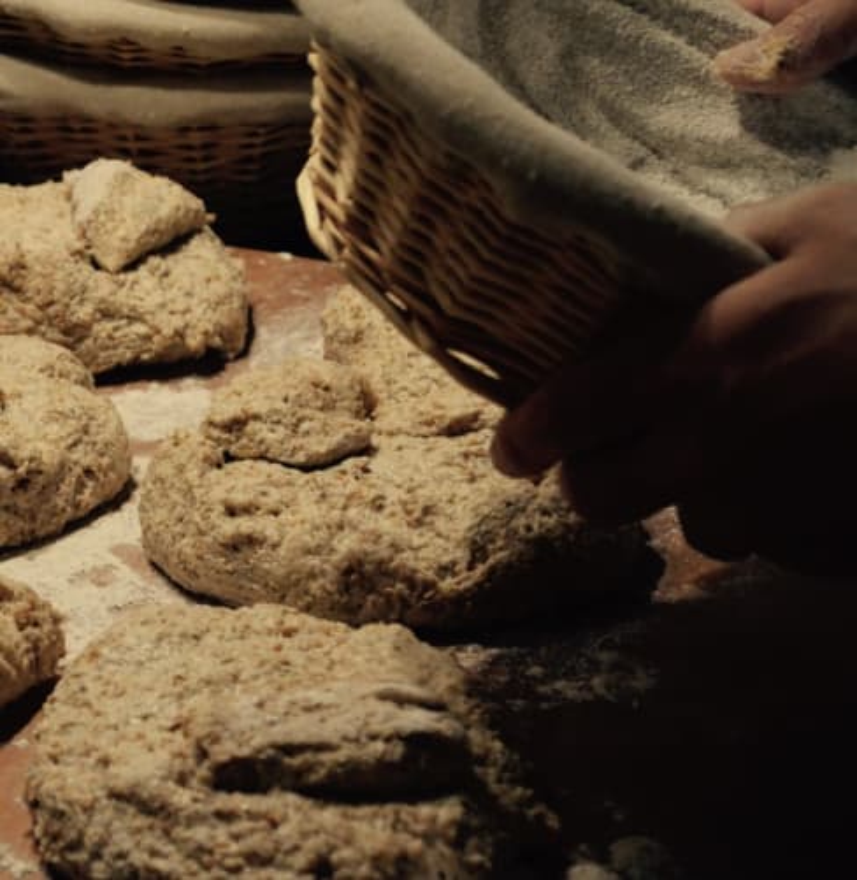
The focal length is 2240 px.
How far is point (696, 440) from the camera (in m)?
0.745
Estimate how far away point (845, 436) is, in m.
0.735
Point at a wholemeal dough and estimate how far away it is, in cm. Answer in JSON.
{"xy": [369, 499], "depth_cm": 101.2}
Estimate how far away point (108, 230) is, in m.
1.213
